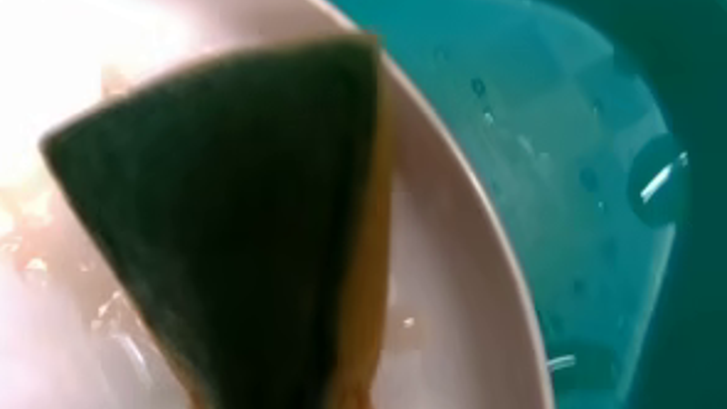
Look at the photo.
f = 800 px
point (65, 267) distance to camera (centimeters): 13.8
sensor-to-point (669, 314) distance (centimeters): 14.6
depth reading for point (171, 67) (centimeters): 14.2
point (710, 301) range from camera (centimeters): 14.0
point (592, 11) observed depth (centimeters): 14.7
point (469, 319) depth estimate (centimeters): 14.2
